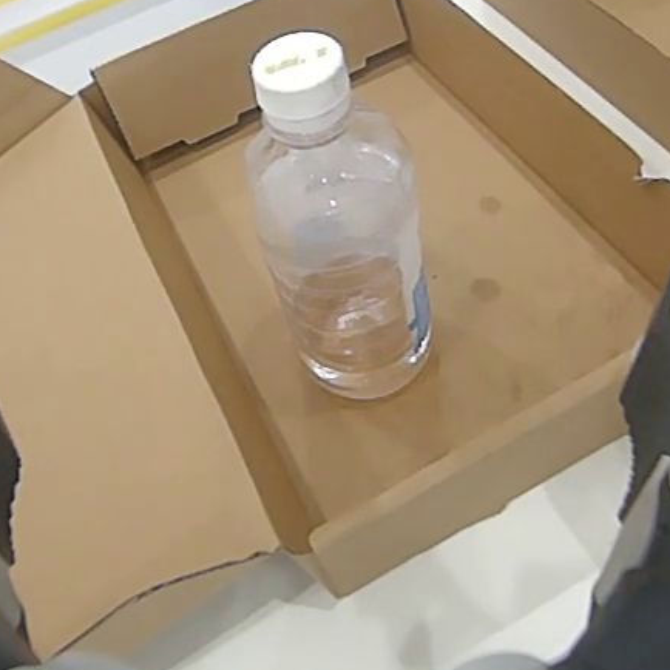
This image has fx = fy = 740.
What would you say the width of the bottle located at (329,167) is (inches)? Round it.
2 inches
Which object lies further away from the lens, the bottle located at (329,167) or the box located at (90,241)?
the box
